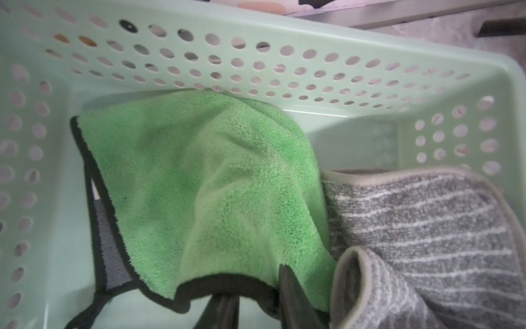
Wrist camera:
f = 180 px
If this photo were rotated 90 degrees clockwise, would the pale green basket @ [393, 103] end up nearer the top or bottom? bottom
Which side edge, left or right, would the pale green basket @ [393, 103] leave the frame through if it took the longest horizontal path out? left
